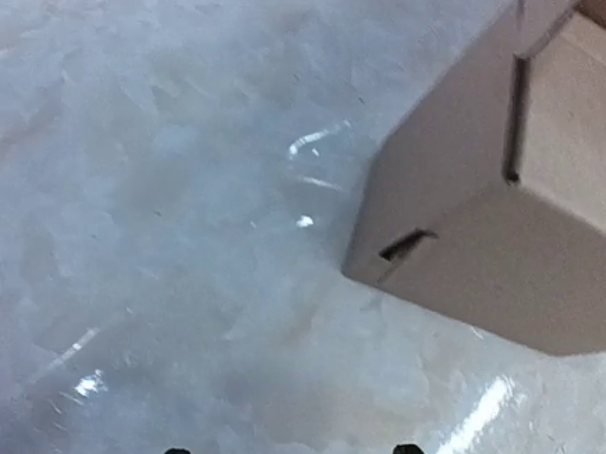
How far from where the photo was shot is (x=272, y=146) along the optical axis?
0.194 meters

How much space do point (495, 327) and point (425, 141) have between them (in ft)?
0.279

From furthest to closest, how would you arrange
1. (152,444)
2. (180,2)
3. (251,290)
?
1. (180,2)
2. (251,290)
3. (152,444)

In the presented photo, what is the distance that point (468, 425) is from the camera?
17.6cm

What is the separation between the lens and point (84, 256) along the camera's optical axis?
6.31 inches

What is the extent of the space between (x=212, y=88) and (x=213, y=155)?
0.032 m

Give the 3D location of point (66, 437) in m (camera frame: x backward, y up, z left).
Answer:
(-0.138, -0.069, 0.077)

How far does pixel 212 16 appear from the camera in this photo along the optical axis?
0.690 ft

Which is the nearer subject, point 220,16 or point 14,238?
point 14,238

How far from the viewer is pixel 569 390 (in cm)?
19.3

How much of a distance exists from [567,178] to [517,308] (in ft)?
0.239

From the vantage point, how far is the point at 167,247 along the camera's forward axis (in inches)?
6.68

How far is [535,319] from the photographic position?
0.161m

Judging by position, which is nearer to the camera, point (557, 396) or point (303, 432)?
point (303, 432)

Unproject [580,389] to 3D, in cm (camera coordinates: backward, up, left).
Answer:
(-19.5, -7.5, -12.9)

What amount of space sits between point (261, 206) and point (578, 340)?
0.438 feet

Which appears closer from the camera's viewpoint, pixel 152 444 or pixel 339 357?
pixel 152 444

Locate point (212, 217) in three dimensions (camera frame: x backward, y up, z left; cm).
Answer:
(-17.8, 0.3, 3.3)

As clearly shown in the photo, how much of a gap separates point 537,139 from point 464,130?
0.091 feet

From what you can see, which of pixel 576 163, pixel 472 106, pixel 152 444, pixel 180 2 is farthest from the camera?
pixel 180 2

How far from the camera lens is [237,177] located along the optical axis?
0.186m

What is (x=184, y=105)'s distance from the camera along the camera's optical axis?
0.191 meters
